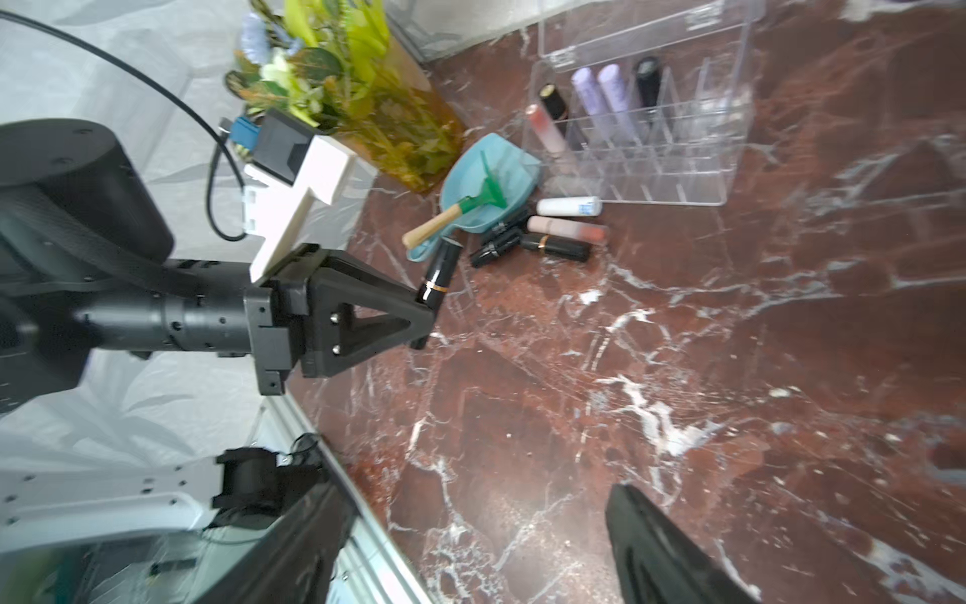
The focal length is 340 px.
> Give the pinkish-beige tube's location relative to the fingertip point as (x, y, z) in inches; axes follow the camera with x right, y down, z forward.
4.5, -4.7, 10.1
